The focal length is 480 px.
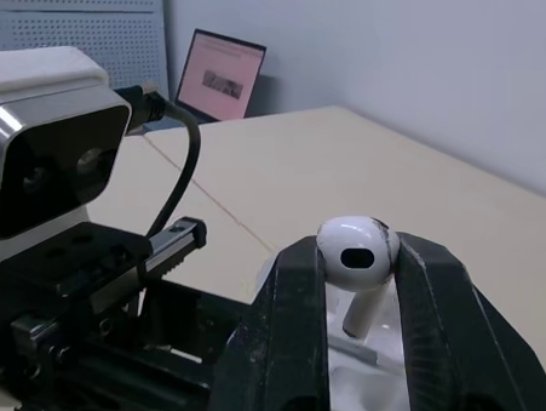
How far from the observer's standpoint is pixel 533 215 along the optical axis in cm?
56.8

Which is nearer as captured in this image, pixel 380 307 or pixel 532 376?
pixel 532 376

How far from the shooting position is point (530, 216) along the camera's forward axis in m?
0.564

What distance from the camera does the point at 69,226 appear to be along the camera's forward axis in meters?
0.161

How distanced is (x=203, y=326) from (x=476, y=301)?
104 millimetres

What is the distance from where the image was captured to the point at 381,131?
2.615 feet

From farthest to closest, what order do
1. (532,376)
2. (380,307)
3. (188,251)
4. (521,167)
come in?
(521,167) > (188,251) > (380,307) > (532,376)

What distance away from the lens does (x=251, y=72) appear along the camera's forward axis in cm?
106.6

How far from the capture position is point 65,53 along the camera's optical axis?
142 mm

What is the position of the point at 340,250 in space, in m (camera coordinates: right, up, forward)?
(0.014, -0.009, 0.095)

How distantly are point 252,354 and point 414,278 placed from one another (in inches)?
1.30

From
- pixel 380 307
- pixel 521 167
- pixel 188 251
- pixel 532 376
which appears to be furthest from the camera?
pixel 521 167

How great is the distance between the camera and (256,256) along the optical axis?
1.486 ft

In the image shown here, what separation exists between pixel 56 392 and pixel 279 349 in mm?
100

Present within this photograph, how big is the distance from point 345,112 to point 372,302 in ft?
2.634

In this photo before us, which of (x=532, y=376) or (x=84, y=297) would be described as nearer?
(x=532, y=376)

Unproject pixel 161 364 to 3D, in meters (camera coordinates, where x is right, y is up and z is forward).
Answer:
(-0.029, -0.041, 0.127)

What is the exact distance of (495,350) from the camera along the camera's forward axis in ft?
0.203

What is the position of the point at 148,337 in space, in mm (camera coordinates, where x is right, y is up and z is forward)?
(-43, -45, 168)

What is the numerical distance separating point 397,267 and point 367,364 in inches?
1.18

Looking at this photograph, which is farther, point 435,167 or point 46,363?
point 435,167

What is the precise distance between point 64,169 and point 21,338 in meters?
0.047

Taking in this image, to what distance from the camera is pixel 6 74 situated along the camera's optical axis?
12.4 cm
